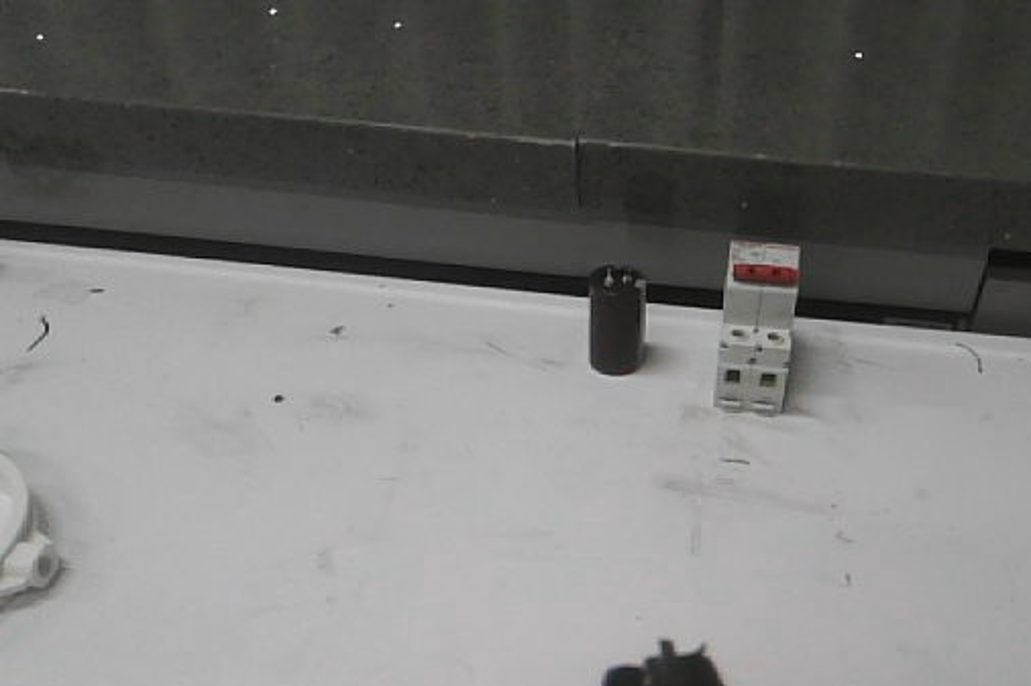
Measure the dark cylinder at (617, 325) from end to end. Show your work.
Real span ≈ 5.6 cm
Opposite edges: (617, 267), (617, 373)
Apparent span = 373 - 267 = 106 px
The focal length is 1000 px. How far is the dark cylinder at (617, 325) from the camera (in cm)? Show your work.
Depth = focal length * real span / apparent span = 1000 * 5.6 / 106 = 52.8 cm
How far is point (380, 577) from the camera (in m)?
0.42
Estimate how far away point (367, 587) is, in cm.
42.0
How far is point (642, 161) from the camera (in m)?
0.53
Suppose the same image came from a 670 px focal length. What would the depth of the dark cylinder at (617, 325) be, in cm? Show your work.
Depth = focal length * real span / apparent span = 670 * 5.6 / 106 = 35.4 cm
